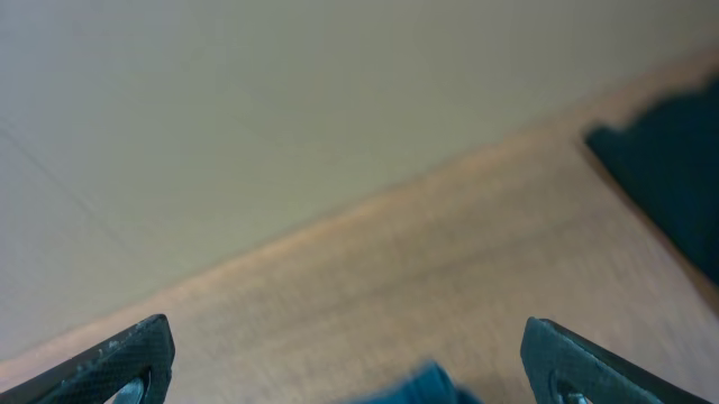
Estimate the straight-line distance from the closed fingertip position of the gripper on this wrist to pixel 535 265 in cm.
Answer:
16.1

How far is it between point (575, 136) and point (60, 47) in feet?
1.149

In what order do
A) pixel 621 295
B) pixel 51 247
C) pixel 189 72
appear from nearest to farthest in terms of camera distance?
pixel 621 295, pixel 189 72, pixel 51 247

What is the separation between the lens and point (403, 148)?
0.299m

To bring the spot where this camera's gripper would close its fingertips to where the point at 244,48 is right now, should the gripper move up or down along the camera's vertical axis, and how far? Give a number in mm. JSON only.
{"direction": "up", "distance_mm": 130}

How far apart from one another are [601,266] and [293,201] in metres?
0.218

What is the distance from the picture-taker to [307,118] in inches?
10.37

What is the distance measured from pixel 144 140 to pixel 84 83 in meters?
0.046

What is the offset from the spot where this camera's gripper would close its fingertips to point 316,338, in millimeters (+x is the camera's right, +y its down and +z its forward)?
(-25, 53, 138)

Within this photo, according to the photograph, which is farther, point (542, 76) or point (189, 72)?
point (542, 76)

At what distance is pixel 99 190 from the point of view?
258 millimetres

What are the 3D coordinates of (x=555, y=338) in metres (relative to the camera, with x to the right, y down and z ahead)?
(0.045, 0.031, 0.082)

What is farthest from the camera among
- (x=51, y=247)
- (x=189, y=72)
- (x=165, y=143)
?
(x=51, y=247)

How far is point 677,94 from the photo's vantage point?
0.864ft

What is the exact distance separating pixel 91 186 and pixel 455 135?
0.278 metres

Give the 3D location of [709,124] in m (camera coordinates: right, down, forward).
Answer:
(0.227, -0.049, 0.232)

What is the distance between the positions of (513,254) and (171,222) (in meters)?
0.253

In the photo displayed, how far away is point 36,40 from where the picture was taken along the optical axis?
19.9 cm

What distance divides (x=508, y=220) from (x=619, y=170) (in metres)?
0.076

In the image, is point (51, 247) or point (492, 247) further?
point (51, 247)

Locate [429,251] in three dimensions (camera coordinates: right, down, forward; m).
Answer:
(0.051, 0.035, 0.251)

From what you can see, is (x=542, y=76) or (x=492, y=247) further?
(x=542, y=76)

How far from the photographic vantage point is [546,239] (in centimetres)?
22.6

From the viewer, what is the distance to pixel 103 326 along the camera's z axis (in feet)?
1.040

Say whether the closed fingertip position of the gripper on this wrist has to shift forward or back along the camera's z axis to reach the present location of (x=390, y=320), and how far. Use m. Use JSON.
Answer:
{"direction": "forward", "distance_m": 0.129}

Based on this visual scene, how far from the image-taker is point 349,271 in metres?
0.265

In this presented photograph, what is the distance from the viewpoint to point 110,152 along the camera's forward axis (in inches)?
9.60
